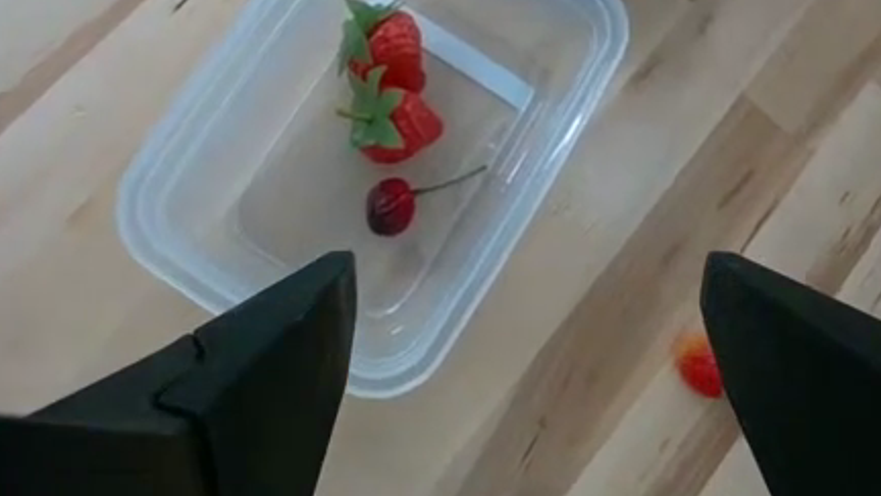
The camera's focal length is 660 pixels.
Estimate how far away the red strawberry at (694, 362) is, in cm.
26.4
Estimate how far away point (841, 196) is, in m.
0.302
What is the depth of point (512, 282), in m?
0.278
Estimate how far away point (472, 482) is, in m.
0.261
